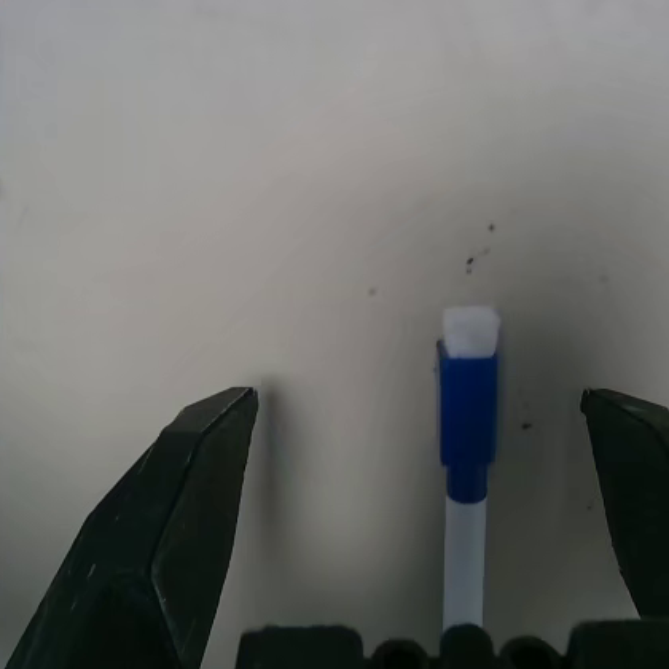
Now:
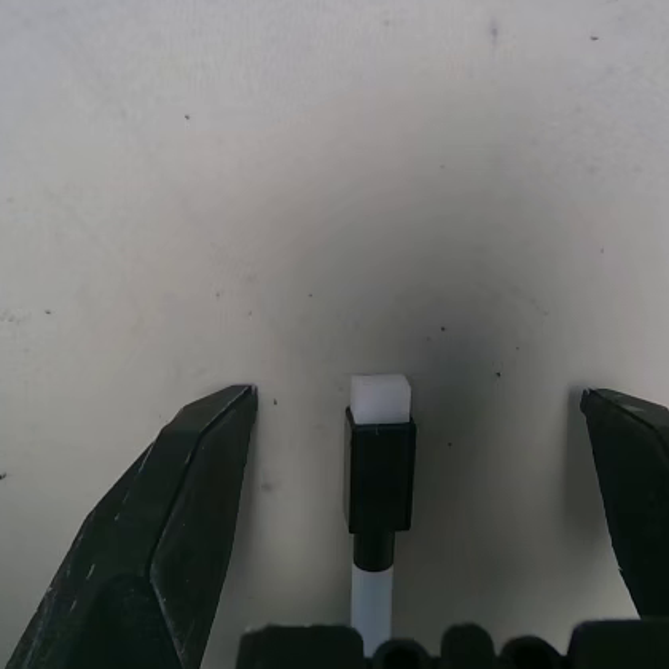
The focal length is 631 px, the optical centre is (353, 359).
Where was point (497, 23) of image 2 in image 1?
out of view
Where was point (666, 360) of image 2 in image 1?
out of view
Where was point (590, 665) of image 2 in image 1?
on the gripper
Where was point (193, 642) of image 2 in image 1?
on the gripper
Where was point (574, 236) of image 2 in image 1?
out of view
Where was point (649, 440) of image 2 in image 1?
on the gripper
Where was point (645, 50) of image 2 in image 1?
out of view
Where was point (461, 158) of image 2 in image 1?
out of view
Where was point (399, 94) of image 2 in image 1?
out of view
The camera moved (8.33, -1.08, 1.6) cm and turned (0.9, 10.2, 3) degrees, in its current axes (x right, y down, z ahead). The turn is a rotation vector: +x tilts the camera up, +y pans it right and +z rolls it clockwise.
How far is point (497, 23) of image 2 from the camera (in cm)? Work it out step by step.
In image 1: out of view, so can't triangulate
Estimated depth ≈ 10.6 cm
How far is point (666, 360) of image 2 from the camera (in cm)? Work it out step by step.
In image 1: out of view, so can't triangulate
Estimated depth ≈ 13.1 cm
